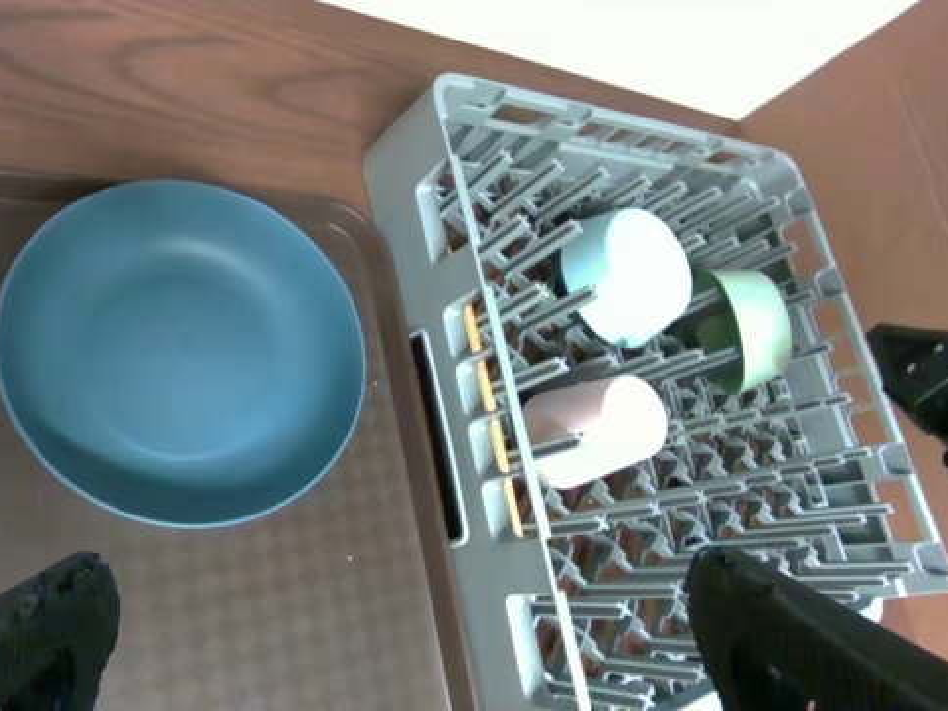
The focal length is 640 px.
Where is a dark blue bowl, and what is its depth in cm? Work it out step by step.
Pixel: (180, 354)
Endpoints: (178, 180), (178, 526)
Size in pixels = 526 − 180 = 346 px
True size ≈ 19.9 cm
Distance from the camera = focal length × true size / size in pixels = 640 × 19.9 / 346 = 36.8 cm
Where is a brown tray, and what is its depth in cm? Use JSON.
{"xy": [289, 611], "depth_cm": 38.4}
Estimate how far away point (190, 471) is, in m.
0.374
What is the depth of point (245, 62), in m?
0.498
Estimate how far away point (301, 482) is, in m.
0.366
